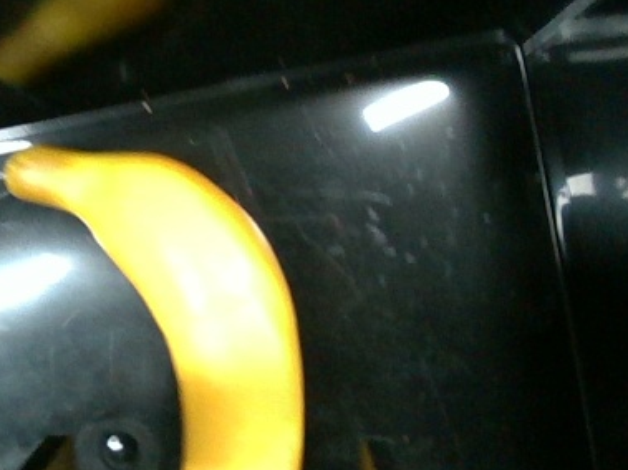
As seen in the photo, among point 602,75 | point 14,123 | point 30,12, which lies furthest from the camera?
point 14,123

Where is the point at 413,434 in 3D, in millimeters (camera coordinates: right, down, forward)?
(32, 65, 210)

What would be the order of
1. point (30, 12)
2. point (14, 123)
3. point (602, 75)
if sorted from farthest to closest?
point (14, 123)
point (602, 75)
point (30, 12)

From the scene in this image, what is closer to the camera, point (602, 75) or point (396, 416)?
point (602, 75)

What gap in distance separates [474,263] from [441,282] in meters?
0.012

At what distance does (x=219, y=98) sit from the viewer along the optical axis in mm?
205

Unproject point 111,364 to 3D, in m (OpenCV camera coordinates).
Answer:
(-0.066, 0.042, 0.204)

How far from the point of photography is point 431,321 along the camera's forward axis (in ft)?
0.689

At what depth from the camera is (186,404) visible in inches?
6.68

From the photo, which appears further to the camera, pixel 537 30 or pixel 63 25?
pixel 537 30

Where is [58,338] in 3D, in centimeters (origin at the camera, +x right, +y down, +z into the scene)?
(-8.3, 3.4, 20.2)

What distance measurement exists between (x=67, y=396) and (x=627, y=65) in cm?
18.7

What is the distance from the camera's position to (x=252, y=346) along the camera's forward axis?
0.543 feet

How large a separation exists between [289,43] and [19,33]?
0.074 m

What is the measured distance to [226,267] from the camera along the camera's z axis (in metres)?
0.166

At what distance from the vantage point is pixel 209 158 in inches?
8.06

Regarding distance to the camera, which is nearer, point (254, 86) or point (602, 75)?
point (602, 75)

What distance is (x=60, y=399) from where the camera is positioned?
203mm

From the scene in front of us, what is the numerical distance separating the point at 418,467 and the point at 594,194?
3.95 inches

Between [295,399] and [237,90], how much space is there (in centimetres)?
9.9

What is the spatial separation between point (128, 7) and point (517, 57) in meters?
0.129

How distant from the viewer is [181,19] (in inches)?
5.77

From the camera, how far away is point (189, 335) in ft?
0.547
